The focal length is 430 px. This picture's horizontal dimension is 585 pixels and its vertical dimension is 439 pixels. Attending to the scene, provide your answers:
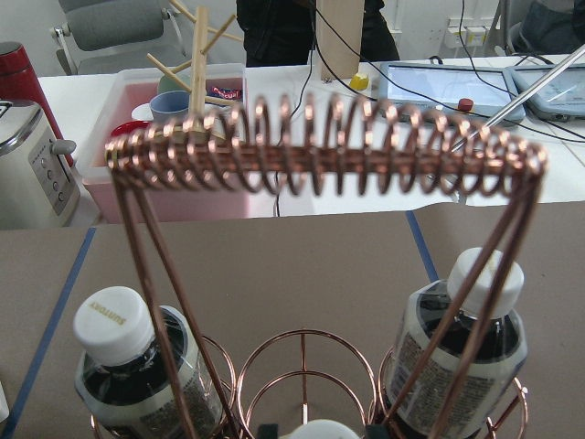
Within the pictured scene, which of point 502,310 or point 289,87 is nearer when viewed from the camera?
point 502,310

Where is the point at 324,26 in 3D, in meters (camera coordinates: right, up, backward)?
(0.070, 0.443, -0.961)

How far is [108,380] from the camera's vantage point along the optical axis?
19.4 centimetres

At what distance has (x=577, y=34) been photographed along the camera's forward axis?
1.27 meters

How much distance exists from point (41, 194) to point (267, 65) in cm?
87.2

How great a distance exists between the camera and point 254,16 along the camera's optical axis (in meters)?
1.24

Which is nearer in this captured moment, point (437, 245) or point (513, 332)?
point (513, 332)

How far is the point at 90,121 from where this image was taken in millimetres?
931

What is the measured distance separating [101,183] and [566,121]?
2.953ft

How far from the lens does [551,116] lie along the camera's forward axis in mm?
881

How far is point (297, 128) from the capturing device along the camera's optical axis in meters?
0.89

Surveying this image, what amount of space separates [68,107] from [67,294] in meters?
0.68

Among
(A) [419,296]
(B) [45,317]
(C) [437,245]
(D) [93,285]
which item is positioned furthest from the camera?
(C) [437,245]

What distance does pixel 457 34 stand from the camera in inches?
90.46

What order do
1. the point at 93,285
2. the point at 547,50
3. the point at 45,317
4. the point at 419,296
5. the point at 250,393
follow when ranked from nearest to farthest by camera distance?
the point at 419,296
the point at 250,393
the point at 45,317
the point at 93,285
the point at 547,50

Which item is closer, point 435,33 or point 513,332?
point 513,332

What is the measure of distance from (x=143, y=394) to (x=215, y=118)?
15.1 cm

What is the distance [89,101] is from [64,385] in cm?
79.2

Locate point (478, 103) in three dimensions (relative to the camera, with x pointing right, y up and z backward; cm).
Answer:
(38.7, 24.6, -88.6)

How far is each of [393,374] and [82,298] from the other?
1.148 ft

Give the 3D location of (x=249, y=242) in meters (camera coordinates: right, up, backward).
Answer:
(-0.052, -0.025, -0.511)

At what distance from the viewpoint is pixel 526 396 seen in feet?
1.21

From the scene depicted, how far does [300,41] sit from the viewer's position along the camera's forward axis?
1.25 metres
